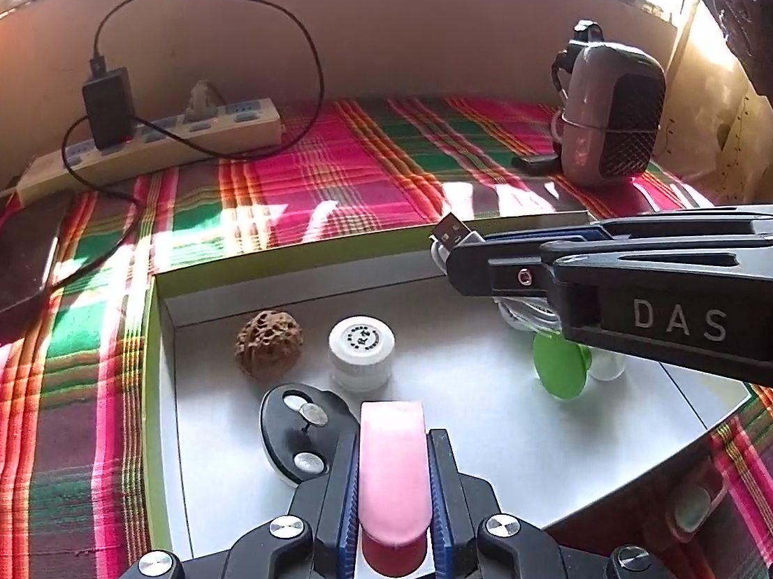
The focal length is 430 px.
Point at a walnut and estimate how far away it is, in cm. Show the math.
Pixel: (268, 346)
Endpoints: (243, 371), (294, 320)
Apparent span = √((294 - 243)² + (371 - 320)²) = 72 px
Physical span ≈ 2.9 cm
Depth = focal length × physical span / apparent span = 430 × 2.9 / 72 = 17.3 cm
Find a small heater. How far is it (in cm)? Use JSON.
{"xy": [606, 125], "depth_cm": 28.3}
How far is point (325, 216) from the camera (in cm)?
26.1
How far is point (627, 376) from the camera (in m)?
0.194
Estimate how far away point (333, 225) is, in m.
0.256
